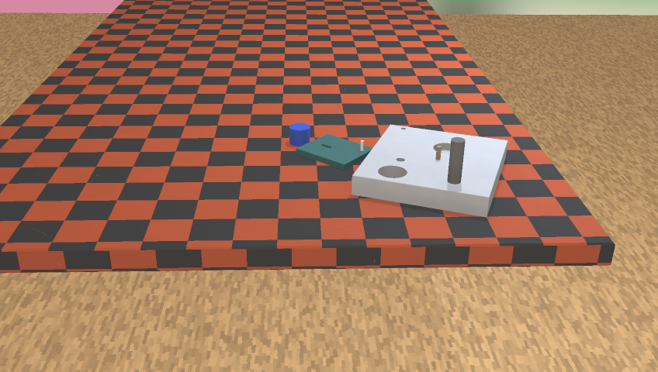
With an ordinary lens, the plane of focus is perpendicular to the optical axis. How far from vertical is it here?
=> 26 deg.
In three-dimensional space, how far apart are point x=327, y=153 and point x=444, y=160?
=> 16.1 centimetres.
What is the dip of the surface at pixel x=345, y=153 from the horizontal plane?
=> 0 deg.
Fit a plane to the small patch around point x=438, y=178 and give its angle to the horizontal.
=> 0 deg.
